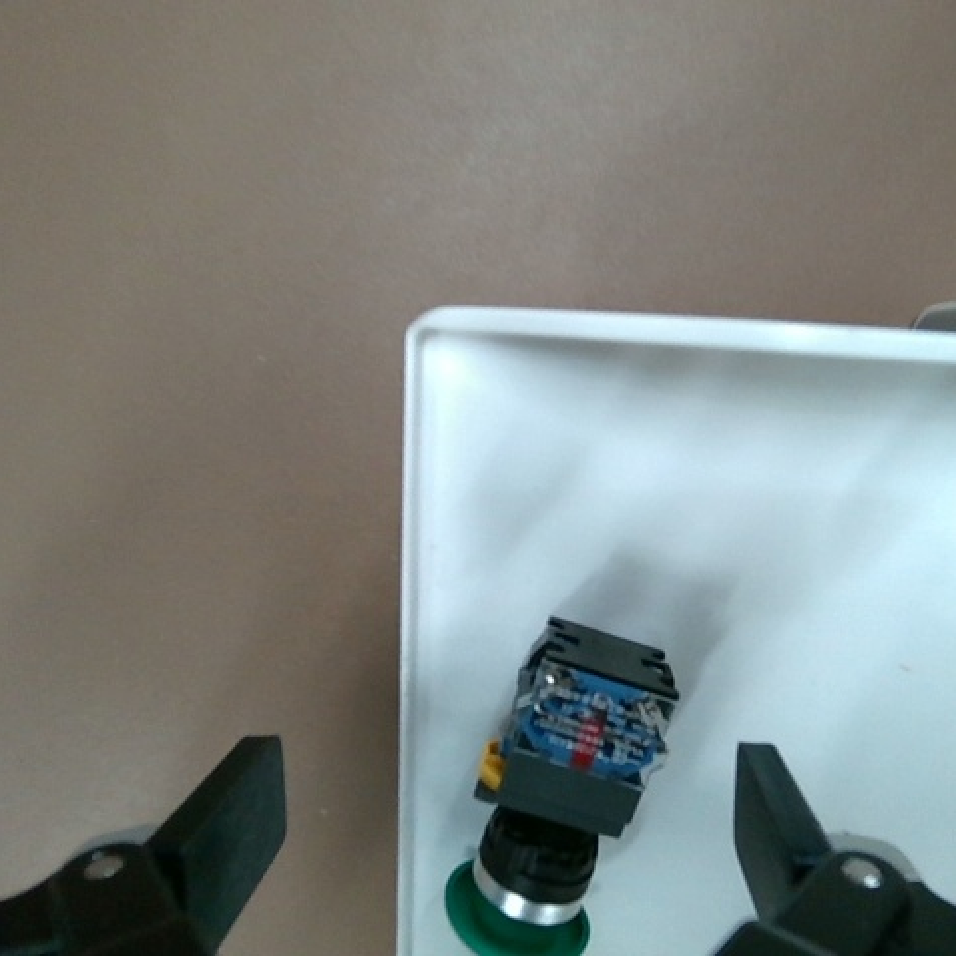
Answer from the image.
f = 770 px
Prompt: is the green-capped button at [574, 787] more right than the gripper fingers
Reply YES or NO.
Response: YES.

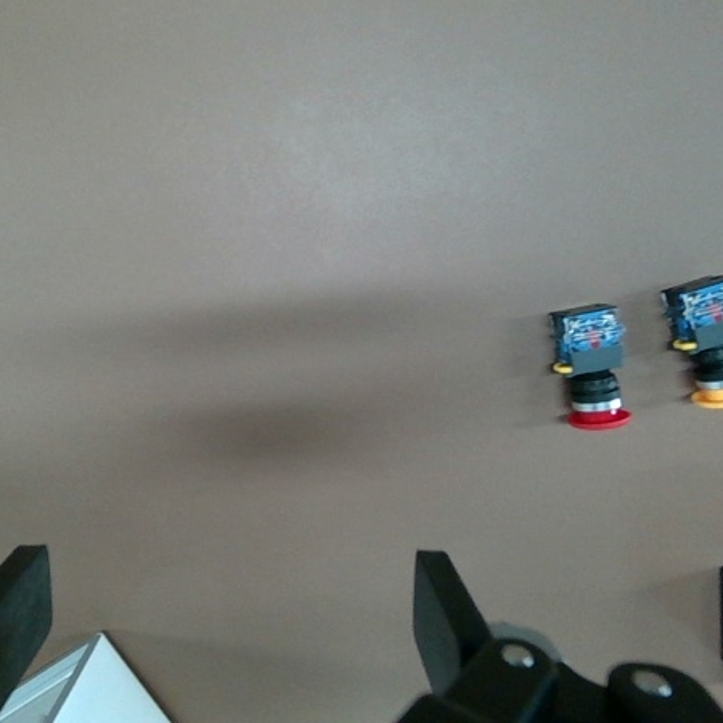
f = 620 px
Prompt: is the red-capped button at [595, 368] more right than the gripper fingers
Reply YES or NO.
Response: YES.

